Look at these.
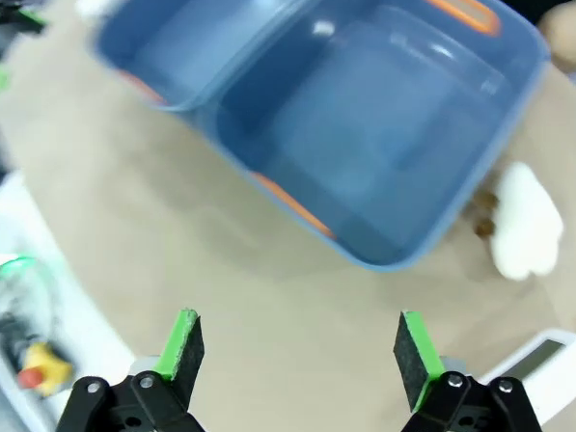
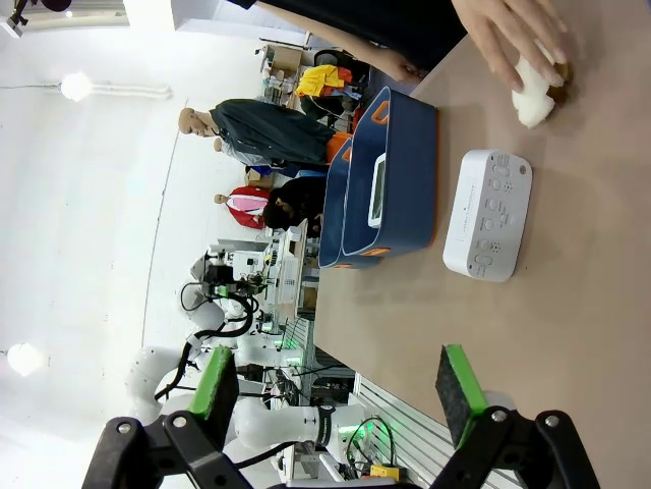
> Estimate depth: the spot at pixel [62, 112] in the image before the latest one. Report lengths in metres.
0.446 metres
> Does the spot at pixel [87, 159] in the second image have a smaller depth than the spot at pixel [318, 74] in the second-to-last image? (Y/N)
N
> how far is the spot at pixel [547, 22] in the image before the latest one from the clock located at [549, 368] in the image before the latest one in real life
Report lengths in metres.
0.431 metres
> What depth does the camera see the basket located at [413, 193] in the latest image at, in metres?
0.546 metres
